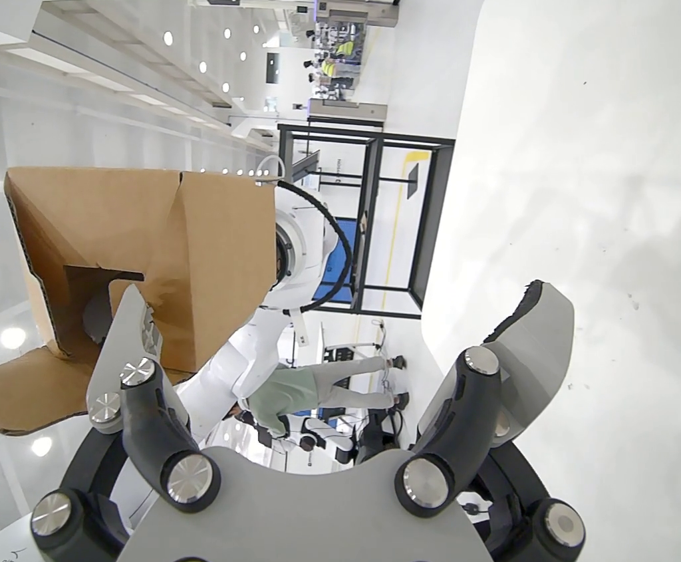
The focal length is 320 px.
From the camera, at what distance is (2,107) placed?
8.260 feet

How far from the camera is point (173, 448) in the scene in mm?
66

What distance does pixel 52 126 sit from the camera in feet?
9.870

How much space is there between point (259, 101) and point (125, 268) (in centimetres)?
680.0

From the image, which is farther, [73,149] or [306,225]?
[73,149]

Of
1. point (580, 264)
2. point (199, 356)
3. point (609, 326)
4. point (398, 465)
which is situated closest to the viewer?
point (398, 465)

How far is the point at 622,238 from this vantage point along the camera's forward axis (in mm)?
239

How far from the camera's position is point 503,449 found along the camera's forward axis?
0.088 metres

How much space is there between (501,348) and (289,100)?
6.635 m

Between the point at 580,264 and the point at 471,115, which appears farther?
the point at 471,115

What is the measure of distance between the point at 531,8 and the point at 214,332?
1.562 feet

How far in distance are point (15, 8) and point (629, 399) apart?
4226mm

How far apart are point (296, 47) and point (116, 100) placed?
3.264 metres

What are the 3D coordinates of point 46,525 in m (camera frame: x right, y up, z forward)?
(-0.059, -0.050, 0.058)

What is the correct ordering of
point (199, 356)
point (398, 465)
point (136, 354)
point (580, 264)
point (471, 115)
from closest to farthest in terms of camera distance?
point (398, 465) < point (136, 354) < point (199, 356) < point (580, 264) < point (471, 115)

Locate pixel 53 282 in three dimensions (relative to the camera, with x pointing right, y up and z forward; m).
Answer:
(-0.127, -0.002, 0.128)

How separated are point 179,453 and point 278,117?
6635 mm

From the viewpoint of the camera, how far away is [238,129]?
596.7 centimetres

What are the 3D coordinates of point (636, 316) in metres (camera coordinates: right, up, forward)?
(0.206, -0.026, 0.226)

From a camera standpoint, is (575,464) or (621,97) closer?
(621,97)

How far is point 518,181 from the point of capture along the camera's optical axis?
373 millimetres

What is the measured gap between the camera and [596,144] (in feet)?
0.860

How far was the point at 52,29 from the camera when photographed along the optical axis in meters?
2.773
